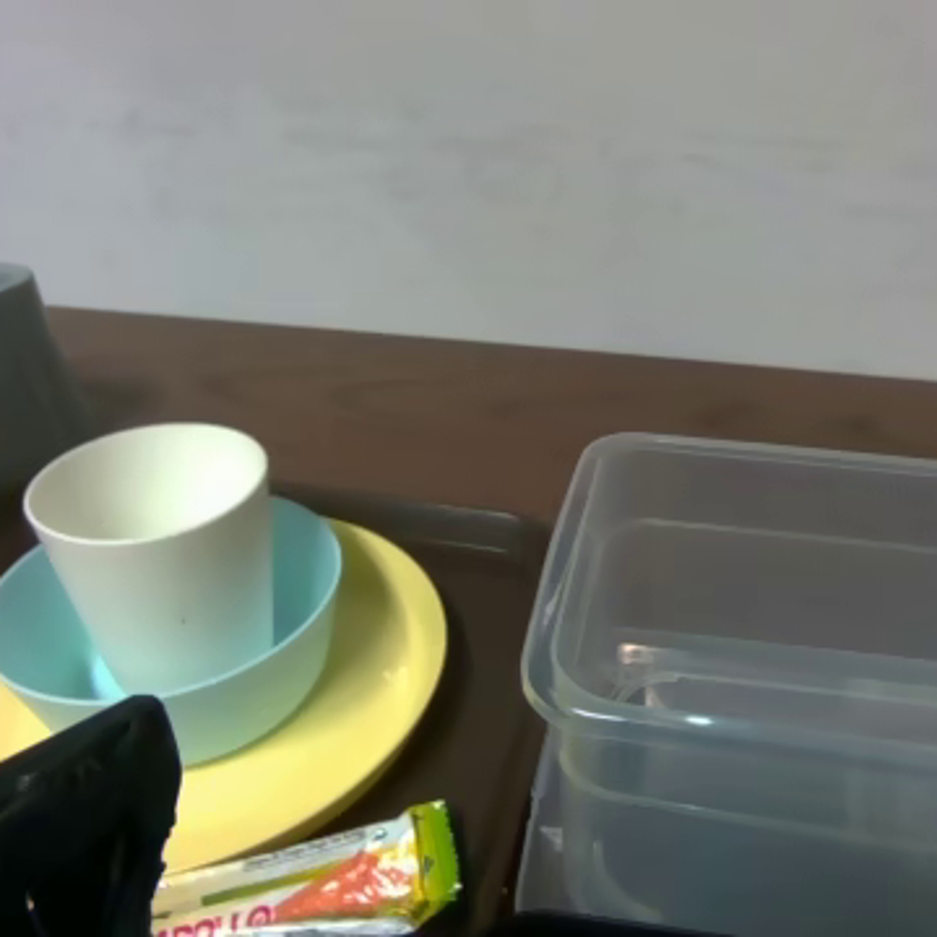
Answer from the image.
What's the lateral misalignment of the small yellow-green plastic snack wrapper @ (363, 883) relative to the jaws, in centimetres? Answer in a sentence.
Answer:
Measured sideways from the fingers, the position of the small yellow-green plastic snack wrapper @ (363, 883) is 6.3 centimeters left.
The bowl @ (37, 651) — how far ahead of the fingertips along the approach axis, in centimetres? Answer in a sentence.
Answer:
The along-axis distance from the fingertips to the bowl @ (37, 651) works out to 16.1 centimeters.
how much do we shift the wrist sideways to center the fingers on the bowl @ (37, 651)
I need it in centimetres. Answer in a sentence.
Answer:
Lining my fingers up with the bowl @ (37, 651) takes a sideways move of 18.8 centimeters left.
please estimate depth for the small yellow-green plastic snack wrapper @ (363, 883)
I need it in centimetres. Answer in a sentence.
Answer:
The estimated depth of the small yellow-green plastic snack wrapper @ (363, 883) from the camera is 24.0 centimeters.
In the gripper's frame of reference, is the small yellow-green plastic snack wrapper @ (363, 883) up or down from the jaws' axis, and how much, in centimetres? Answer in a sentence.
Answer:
The up/down move of the end effector in its own frame that lines it up with the small yellow-green plastic snack wrapper @ (363, 883) is 13.7 centimeters down.
